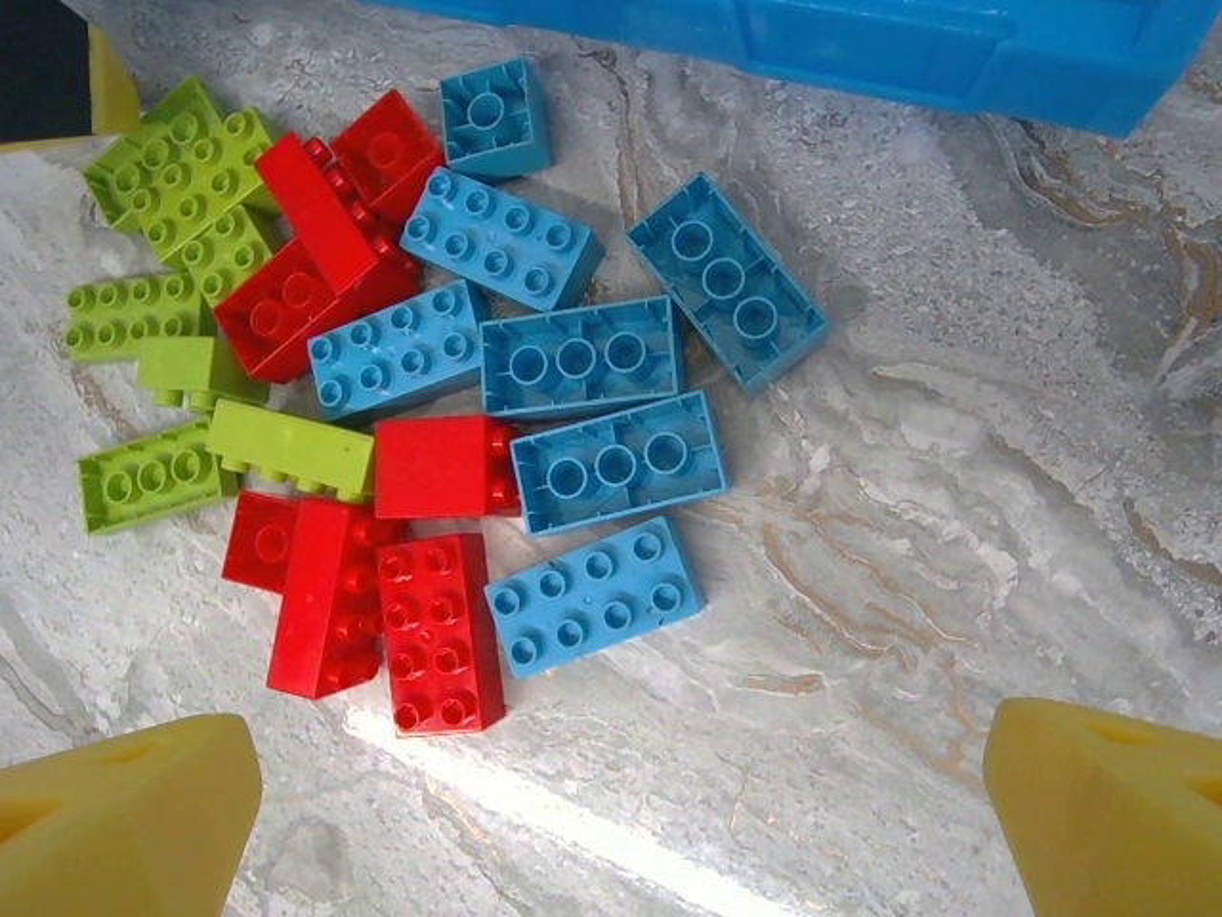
### What depth does the camera see the lime green lego at pixel (159,476) at?
a. 575mm
b. 409mm
c. 290mm
c

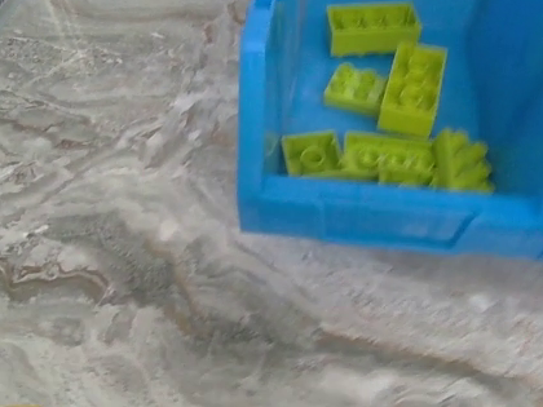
### What depth does the camera see the lime green lego at pixel (374,27) at?
a. 232mm
b. 150mm
c. 361mm
c

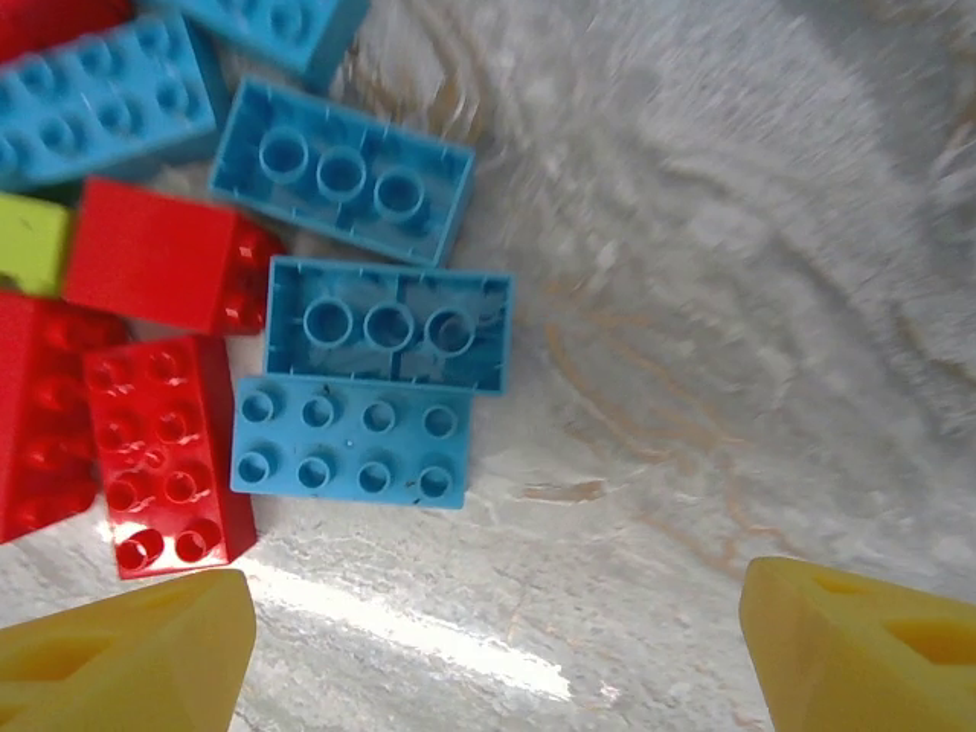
### What depth does the camera see the lime green lego at pixel (35,227) at?
a. 54mm
b. 33mm
c. 89mm
d. 147mm
d

